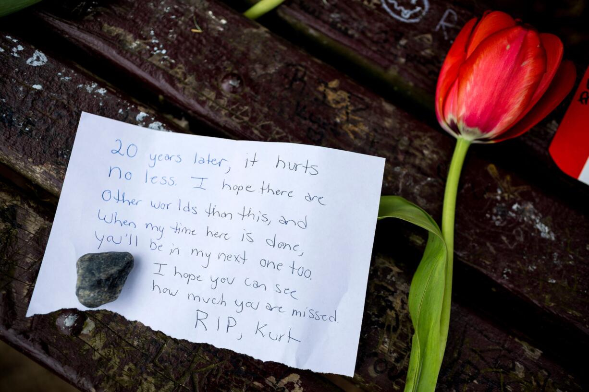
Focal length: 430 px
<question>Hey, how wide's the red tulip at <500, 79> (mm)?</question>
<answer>around 64 mm</answer>
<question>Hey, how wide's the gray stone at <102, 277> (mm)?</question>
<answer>around 31 mm</answer>
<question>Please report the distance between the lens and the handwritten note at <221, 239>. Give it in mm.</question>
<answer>around 208 mm</answer>
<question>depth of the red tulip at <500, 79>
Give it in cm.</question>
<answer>around 18.4 cm</answer>
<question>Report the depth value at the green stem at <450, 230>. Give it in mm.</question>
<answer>around 208 mm</answer>
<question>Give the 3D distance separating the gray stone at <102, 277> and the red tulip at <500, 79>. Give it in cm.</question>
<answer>around 19.3 cm</answer>
